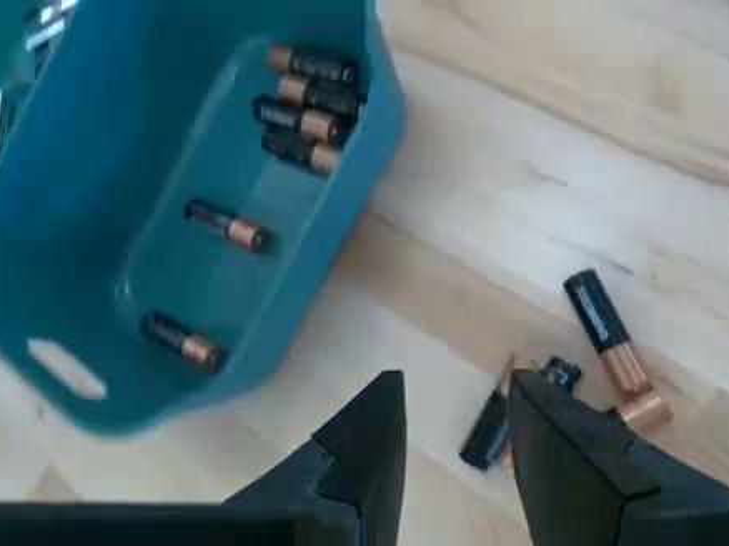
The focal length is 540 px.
For alignment with the dark Duracell battery near <318, 125>, the direction of travel is left.
Ignoring sideways offset, the dark Duracell battery near <318, 125> is ahead of the fingertips along the gripper's axis by seventeen centimetres.
In the tool frame, the up-or-down offset from the tool line to the dark Duracell battery near <318, 125> is five centimetres up.
